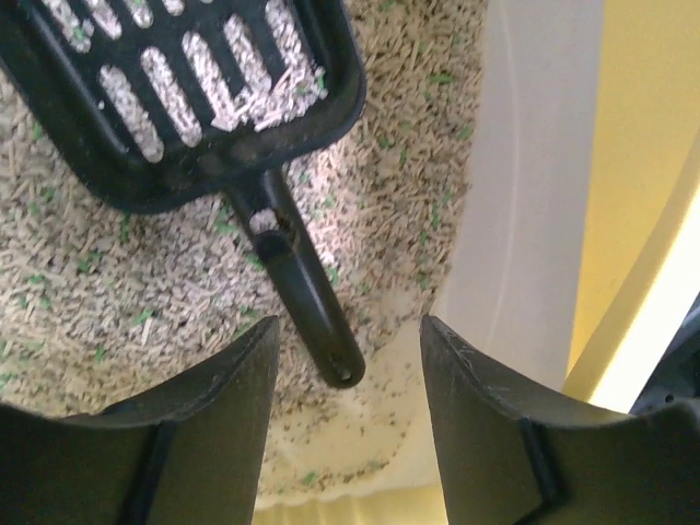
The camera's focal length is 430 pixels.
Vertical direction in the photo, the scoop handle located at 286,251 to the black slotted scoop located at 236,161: up.
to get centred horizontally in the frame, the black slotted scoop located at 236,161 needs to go right.
